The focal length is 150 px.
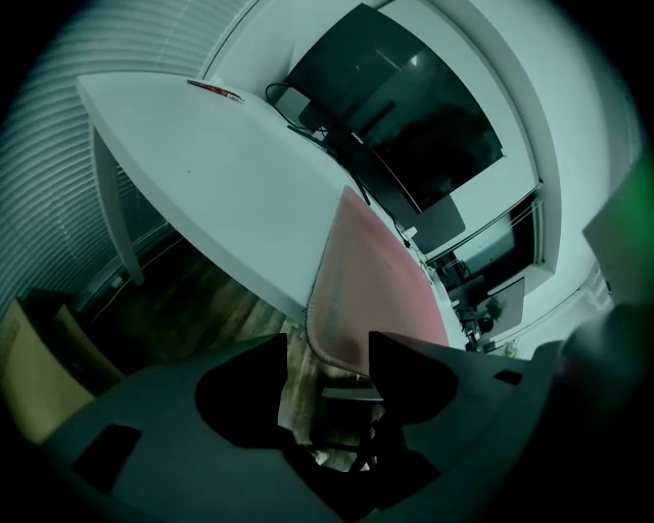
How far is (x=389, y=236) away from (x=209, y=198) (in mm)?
397

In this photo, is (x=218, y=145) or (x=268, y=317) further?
(x=268, y=317)

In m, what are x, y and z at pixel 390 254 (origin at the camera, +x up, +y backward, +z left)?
(0.012, -0.306, -0.133)

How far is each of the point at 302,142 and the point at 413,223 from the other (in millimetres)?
534

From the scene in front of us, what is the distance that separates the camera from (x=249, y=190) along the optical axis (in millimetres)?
123

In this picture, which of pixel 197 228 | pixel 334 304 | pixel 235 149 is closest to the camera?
pixel 197 228

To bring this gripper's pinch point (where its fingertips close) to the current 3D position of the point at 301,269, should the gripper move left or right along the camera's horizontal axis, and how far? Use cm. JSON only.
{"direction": "left", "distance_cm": 2.7}

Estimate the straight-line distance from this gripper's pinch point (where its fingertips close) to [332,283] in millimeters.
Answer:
39

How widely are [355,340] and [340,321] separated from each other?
2.1 cm

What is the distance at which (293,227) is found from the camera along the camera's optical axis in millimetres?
139

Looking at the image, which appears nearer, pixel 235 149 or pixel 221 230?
pixel 221 230

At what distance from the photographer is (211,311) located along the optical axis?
0.52m

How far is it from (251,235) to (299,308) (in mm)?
61

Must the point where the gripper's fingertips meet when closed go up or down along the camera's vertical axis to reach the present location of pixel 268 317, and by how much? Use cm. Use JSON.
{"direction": "down", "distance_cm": 21.3}

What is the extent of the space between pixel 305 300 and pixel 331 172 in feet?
1.18

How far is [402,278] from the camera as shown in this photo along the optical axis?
0.918 feet

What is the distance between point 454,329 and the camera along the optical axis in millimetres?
544

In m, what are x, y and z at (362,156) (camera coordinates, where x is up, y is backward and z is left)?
(0.378, -0.492, -0.130)

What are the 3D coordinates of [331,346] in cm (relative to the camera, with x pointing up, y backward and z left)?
(-5.5, -9.2, -0.3)

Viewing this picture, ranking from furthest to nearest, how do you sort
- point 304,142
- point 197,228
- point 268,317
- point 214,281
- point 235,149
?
point 268,317, point 214,281, point 304,142, point 235,149, point 197,228

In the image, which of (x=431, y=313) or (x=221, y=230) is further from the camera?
(x=431, y=313)

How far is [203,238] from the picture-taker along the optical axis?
0.08 meters

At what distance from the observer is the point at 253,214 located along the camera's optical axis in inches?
4.46

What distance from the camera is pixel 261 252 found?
0.10 metres

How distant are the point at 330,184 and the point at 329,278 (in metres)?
0.23

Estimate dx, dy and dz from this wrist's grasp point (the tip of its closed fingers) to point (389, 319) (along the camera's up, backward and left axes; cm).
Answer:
(-1.4, -5.4, -6.5)

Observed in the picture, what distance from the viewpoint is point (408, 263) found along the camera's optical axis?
0.40 meters
